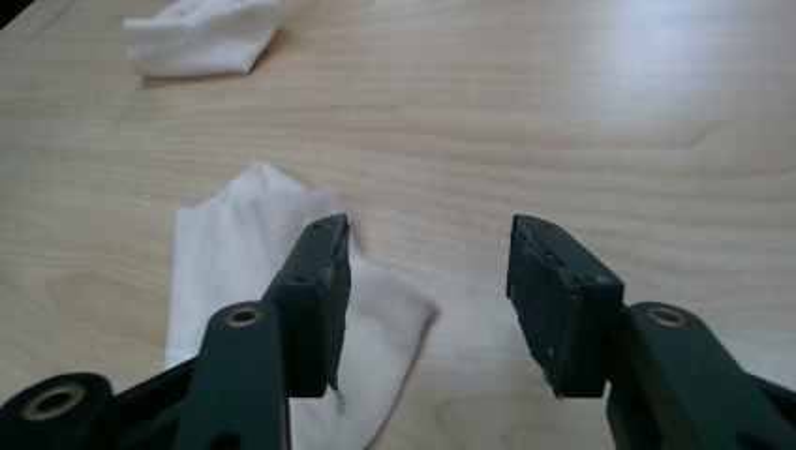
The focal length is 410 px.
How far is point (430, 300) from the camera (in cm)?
14.6
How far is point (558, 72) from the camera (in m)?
0.19
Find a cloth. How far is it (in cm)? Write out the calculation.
Position in the image: (205, 38)
Edges: (128, 38), (271, 38)
Size in the image = 271 − 128 = 143 px
Physical size ≈ 9.0 cm
Distance = focal length × physical size ÷ size in the image = 410 × 9.0 ÷ 143 = 25.8 cm
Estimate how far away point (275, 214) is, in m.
0.19
